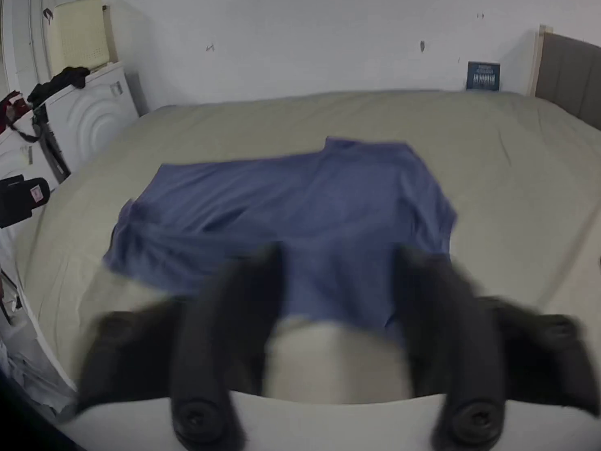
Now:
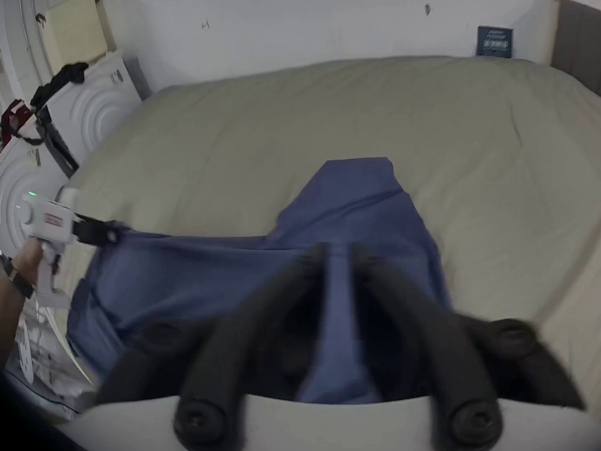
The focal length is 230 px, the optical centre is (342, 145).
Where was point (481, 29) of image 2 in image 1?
[470, 64]
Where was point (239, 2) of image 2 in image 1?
[246, 28]
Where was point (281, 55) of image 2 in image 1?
[282, 83]
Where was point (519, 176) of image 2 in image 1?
[511, 190]
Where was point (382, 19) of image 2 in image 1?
[380, 54]
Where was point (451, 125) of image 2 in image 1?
[447, 149]
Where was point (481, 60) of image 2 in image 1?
[471, 93]
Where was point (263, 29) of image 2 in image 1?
[267, 57]
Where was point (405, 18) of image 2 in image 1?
[401, 53]
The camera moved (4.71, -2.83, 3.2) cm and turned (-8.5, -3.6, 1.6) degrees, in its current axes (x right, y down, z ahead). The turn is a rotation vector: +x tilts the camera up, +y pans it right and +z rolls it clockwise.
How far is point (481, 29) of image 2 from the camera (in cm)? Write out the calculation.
Same point in image 1: (470, 64)
Lens distortion: too large to triangulate
Depth by eye: about 76.8 cm
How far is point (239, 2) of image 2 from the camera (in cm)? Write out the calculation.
Same point in image 1: (246, 28)
Lens distortion: too large to triangulate
Depth by eye: about 80.0 cm
